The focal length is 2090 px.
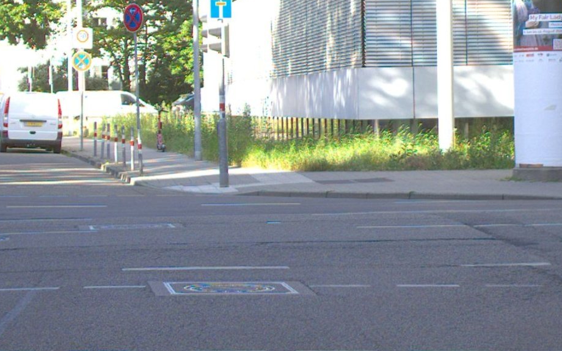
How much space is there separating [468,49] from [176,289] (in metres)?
27.1

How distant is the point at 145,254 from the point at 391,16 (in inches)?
1088

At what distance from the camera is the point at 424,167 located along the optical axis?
132ft

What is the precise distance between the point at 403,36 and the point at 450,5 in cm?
128

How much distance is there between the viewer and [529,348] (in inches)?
520

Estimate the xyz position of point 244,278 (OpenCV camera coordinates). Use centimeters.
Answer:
(-31, 86, 1771)

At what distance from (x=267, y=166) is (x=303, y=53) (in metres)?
19.5

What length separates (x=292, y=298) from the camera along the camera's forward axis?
52.9ft

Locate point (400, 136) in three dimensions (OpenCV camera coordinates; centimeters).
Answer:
(237, -77, 4167)

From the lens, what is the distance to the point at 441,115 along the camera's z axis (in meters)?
47.0

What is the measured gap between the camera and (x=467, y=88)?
43.2m

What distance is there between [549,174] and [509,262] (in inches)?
674

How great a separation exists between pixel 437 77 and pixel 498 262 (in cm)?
2799

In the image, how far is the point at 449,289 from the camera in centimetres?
1684

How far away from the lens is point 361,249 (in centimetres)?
2075

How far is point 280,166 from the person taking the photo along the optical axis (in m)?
42.4

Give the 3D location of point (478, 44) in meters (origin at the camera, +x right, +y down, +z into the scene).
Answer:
(4.45, -2.94, 47.22)

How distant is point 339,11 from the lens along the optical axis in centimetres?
5355
